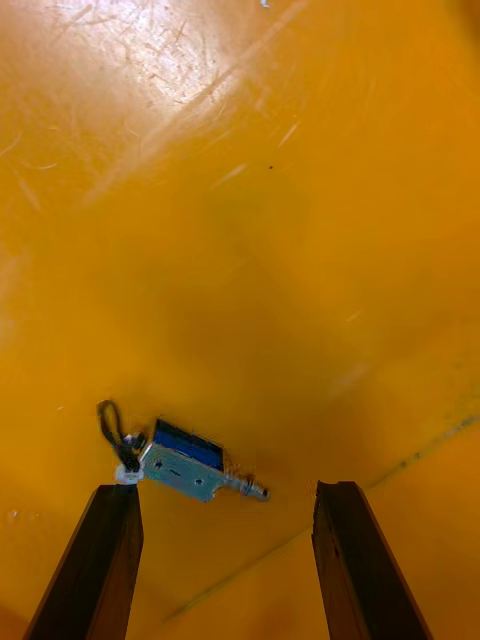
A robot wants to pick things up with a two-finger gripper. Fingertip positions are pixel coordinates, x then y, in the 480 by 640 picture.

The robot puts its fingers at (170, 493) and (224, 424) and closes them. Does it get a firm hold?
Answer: Yes

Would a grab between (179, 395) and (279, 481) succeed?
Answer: No

